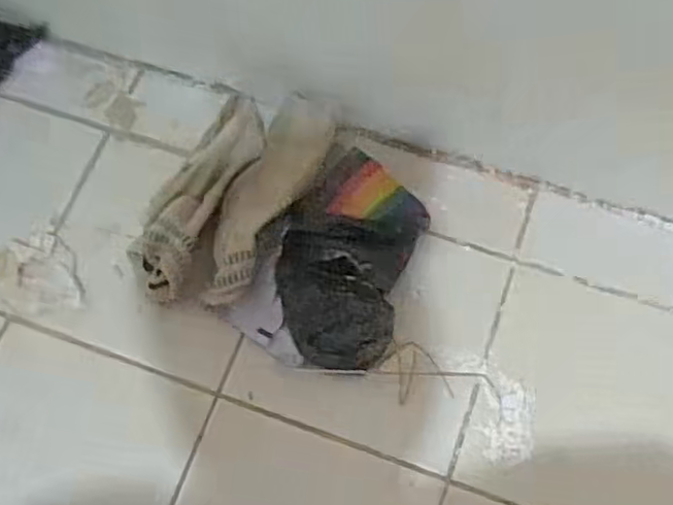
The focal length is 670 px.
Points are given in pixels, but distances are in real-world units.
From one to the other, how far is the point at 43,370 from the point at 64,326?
0.041 meters

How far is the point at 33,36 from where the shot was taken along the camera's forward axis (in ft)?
2.244

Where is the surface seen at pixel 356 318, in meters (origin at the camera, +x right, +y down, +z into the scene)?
(0.016, 0.056, 0.559)

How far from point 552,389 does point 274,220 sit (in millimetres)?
270

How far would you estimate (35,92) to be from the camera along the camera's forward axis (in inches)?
26.12

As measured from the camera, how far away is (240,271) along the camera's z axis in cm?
55.6

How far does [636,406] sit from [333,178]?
0.319 m

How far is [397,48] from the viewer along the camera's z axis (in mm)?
669

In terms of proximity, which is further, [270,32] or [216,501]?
[270,32]

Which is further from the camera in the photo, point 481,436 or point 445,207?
point 445,207

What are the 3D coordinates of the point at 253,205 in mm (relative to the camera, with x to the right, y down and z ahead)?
(-72, -40, 585)

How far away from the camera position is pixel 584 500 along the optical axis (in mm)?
528

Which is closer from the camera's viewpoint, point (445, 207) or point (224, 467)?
point (224, 467)

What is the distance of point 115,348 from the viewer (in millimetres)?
571

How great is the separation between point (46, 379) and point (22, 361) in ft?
0.086

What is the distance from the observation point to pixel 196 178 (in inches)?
23.75

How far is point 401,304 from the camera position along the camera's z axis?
0.565m

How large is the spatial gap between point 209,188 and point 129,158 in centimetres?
11.1

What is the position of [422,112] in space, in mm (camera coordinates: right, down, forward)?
(84, -137, 682)

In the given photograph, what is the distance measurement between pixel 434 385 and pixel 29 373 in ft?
1.116

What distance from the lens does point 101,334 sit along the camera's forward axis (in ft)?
1.883
